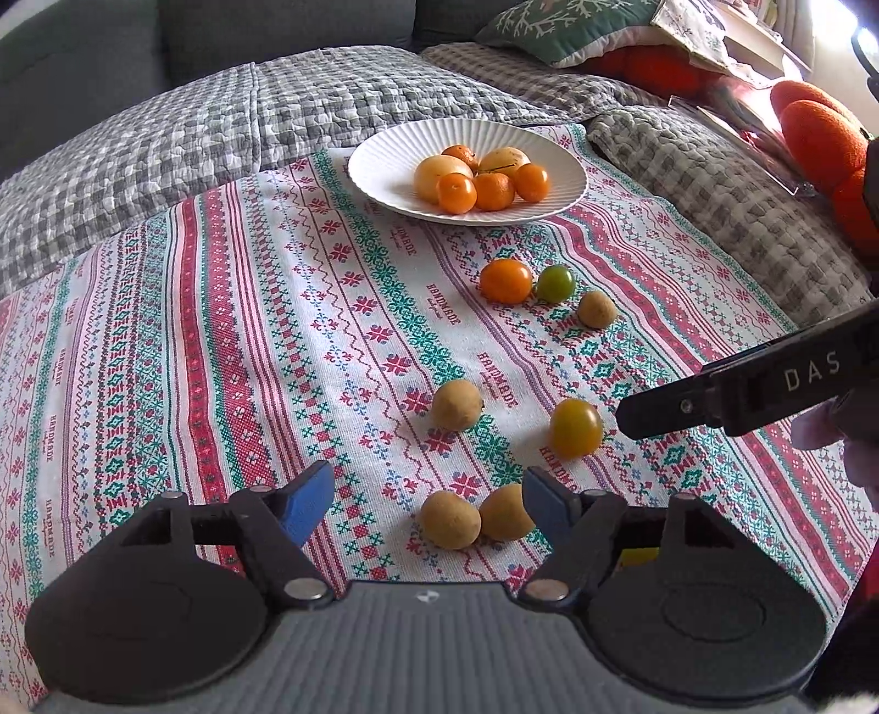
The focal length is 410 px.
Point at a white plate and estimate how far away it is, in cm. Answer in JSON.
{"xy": [383, 165], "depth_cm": 34.2}
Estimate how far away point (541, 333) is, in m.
0.258
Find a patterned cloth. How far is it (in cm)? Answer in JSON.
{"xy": [276, 323], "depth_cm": 25.3}
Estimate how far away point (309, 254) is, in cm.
29.7
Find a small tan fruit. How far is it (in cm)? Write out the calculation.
Location: (450, 519)
Edge pixels: (436, 544), (463, 498)
Size in pixels = sqrt((463 - 436)**2 + (544 - 498)**2) = 53 px
True size ~ 2.4 cm
Distance = focal length * true size / size in pixels = 410 * 2.4 / 53 = 18.6 cm
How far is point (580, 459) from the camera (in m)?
0.207
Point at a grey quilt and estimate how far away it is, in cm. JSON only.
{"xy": [694, 184], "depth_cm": 34.9}
